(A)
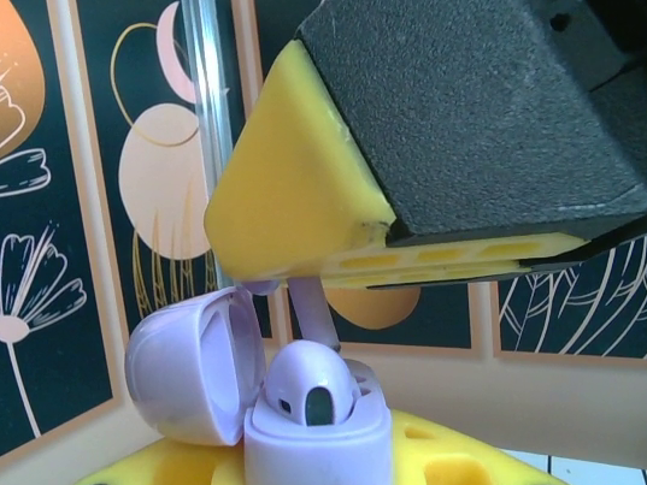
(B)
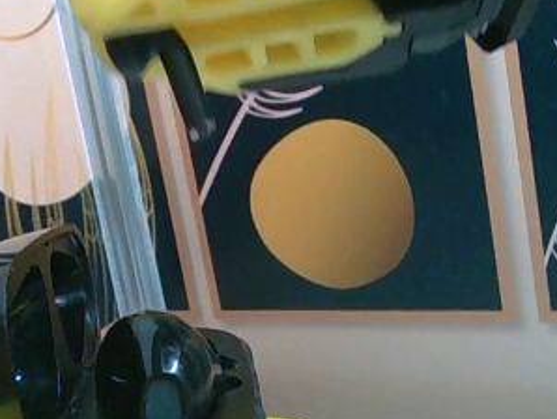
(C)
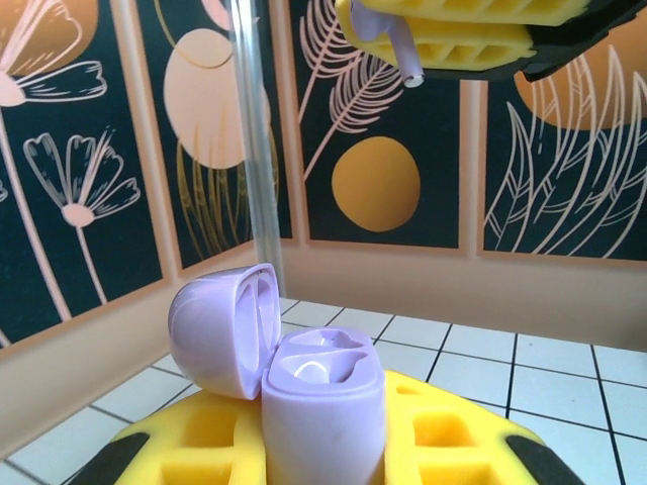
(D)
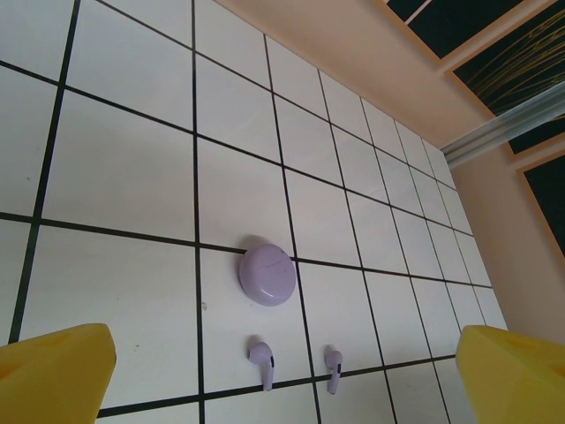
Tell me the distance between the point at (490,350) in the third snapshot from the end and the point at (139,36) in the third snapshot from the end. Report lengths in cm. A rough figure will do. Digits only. 68
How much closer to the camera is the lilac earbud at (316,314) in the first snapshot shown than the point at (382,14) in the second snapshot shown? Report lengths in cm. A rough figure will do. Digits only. 7
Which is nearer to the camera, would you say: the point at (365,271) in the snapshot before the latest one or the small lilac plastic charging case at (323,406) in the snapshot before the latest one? small lilac plastic charging case at (323,406) in the snapshot before the latest one
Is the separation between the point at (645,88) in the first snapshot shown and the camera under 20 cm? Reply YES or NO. YES
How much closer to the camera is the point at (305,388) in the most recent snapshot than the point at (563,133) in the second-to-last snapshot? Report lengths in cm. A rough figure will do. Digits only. 33
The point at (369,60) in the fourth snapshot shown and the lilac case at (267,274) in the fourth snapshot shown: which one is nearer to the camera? lilac case at (267,274) in the fourth snapshot shown
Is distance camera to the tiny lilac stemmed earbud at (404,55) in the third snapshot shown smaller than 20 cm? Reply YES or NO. YES
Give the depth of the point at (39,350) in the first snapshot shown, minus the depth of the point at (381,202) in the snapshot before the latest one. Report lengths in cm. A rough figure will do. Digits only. -21
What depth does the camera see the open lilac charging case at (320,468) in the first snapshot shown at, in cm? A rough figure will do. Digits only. 6
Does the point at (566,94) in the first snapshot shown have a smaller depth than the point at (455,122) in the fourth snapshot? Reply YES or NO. YES
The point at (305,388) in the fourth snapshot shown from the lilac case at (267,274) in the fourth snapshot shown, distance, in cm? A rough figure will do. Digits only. 9
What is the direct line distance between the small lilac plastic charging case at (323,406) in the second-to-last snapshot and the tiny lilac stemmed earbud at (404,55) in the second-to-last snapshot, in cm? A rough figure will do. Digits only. 10
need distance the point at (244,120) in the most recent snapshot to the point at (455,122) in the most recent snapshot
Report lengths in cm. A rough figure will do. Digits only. 55
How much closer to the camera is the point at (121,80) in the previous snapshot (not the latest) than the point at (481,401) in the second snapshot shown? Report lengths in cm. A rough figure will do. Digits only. 19
